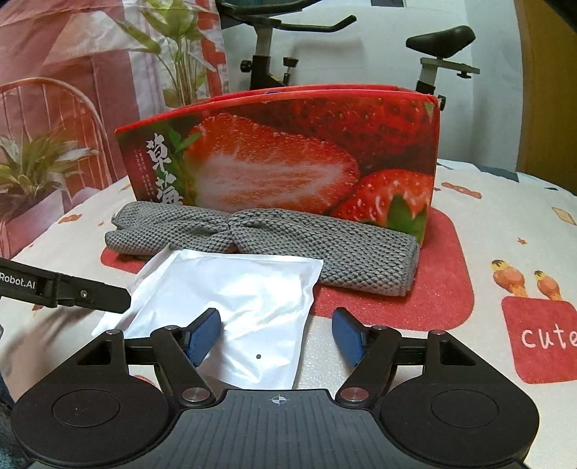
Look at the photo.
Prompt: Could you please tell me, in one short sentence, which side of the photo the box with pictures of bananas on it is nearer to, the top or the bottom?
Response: The box is nearer to the top, but the pictures on it are of strawberries, not bananas.

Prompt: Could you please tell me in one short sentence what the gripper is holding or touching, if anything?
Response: The gripper's fingers are around a white, pouch-like object, though it isn't clear whether they are touching it.

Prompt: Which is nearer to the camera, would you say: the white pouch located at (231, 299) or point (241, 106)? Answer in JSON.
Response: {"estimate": "white pouch located at (231, 299)"}

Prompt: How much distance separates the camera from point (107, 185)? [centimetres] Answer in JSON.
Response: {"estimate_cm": 51.5}

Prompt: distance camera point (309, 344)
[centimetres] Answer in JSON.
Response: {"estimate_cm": 14.7}

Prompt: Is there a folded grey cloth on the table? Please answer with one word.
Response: Yes

